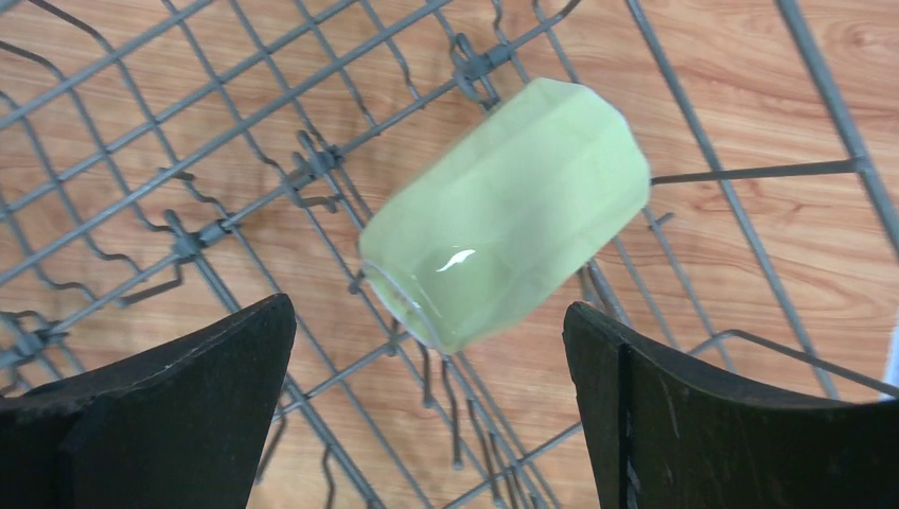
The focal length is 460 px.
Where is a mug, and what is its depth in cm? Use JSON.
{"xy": [488, 230], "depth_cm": 18.6}
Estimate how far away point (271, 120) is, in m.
0.28
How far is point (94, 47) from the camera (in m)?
0.27
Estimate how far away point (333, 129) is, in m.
0.29
